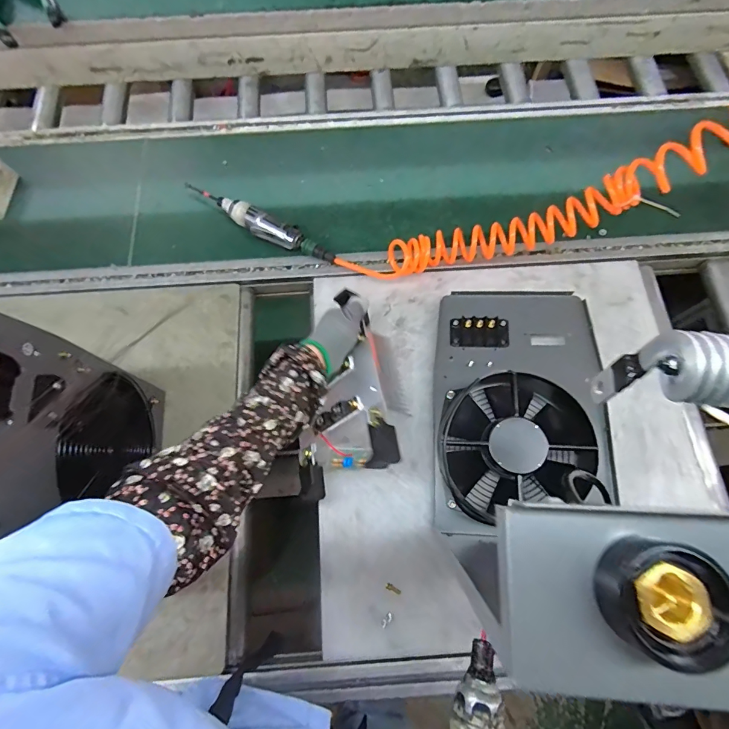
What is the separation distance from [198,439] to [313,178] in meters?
0.589

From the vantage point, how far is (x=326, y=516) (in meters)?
0.613

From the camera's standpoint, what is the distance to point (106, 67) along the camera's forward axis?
1.361 ft

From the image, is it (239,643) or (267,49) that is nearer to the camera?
(267,49)

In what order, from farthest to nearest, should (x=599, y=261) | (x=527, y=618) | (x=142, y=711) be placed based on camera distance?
(x=599, y=261)
(x=142, y=711)
(x=527, y=618)

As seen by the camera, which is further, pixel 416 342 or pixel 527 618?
pixel 416 342

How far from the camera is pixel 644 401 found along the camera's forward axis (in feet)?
2.216

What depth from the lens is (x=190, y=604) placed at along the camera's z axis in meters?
0.575

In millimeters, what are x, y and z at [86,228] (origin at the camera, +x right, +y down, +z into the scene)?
(-559, -274, 820)

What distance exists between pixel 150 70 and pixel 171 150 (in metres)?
0.475

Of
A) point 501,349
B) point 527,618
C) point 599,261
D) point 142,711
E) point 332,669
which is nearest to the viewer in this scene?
point 527,618

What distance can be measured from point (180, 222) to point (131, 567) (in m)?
0.675

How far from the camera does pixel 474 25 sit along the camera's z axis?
1.304 feet

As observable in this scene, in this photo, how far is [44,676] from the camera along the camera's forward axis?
0.187m

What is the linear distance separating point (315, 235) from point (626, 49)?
505 mm

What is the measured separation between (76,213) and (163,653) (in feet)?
2.644

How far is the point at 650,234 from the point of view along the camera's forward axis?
75.5 centimetres

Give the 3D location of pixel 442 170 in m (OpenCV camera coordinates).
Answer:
(0.152, -0.380, 0.799)

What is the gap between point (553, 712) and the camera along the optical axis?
1.148 metres

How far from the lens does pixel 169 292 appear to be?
0.737 m

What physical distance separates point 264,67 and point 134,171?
546mm

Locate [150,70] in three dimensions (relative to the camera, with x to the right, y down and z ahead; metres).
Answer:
(-0.218, -0.300, 0.416)

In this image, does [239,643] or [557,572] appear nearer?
[557,572]
